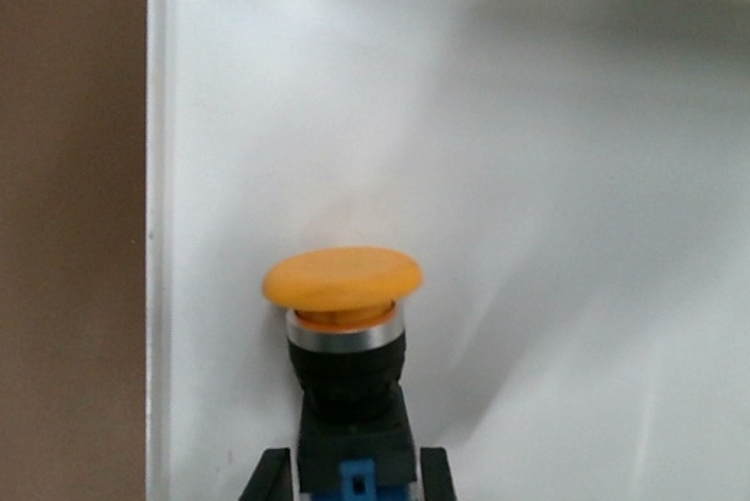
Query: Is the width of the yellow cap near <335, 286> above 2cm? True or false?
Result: True.
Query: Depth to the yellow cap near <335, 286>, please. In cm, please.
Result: 12.5cm.
